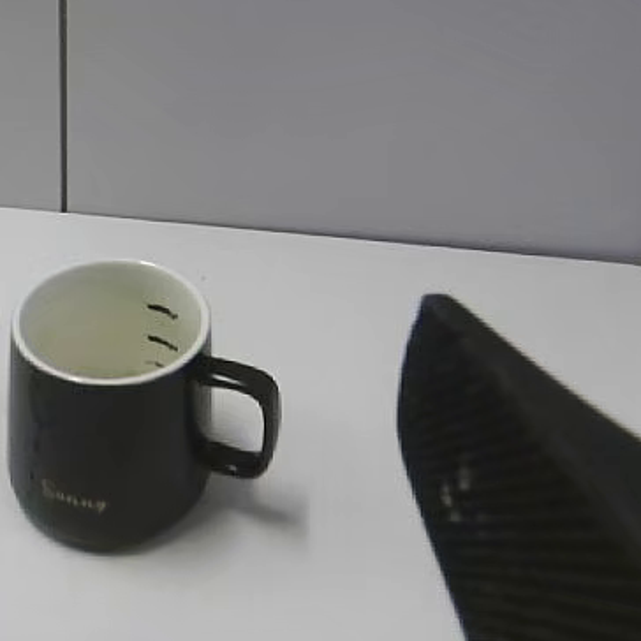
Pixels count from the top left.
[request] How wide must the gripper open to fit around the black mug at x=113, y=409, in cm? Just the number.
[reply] 9.7
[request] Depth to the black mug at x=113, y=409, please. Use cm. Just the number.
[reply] 31.8
